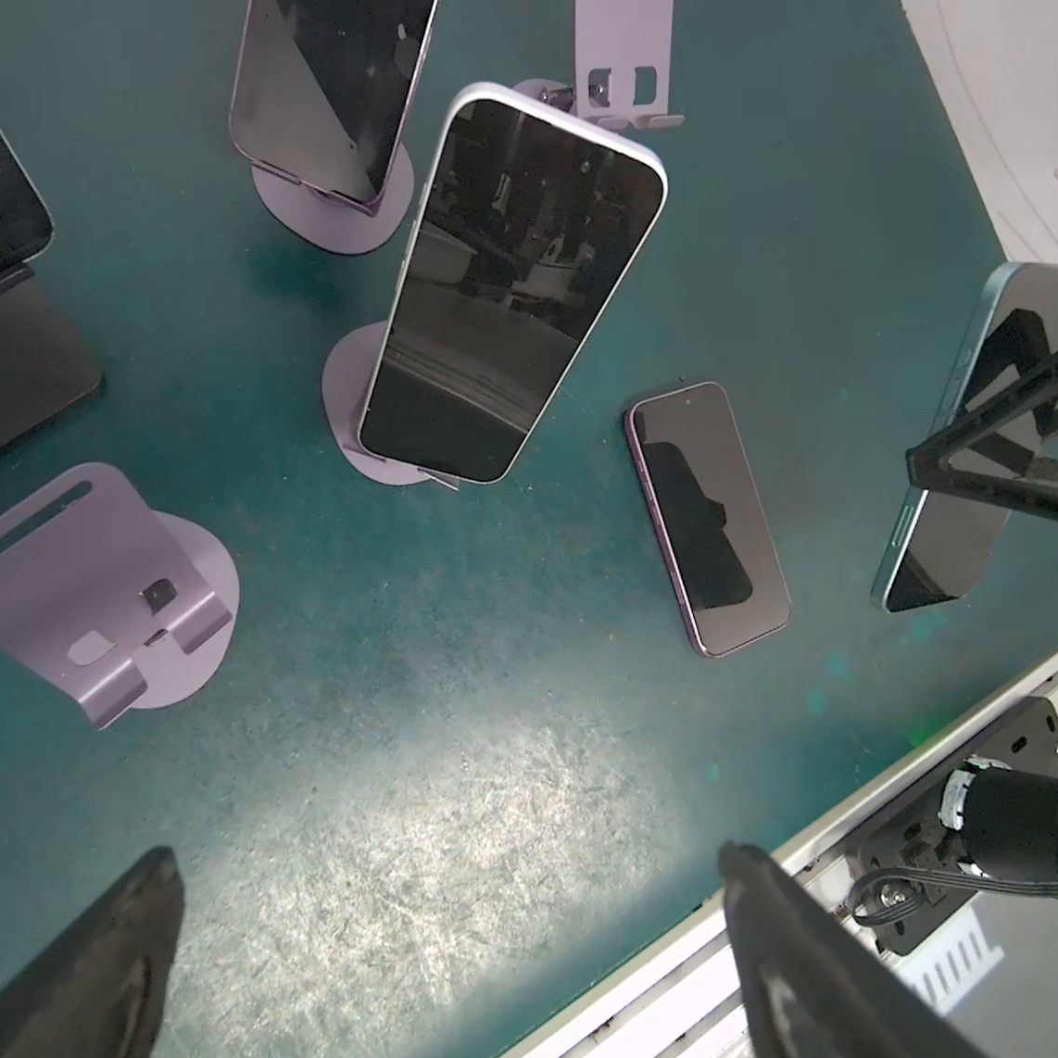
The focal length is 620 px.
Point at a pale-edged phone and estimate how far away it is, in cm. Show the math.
Location: (327, 56)
Edge pixels: (238, 70), (408, 108)
Size in pixels = sqrt((408 - 238)^2 + (108 - 70)^2) = 174 px
True size ≈ 7.3 cm
Depth = focal length * true size / size in pixels = 620 * 7.3 / 174 = 26.0 cm
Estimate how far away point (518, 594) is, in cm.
33.8
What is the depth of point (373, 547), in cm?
31.9
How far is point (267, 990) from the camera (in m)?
0.280
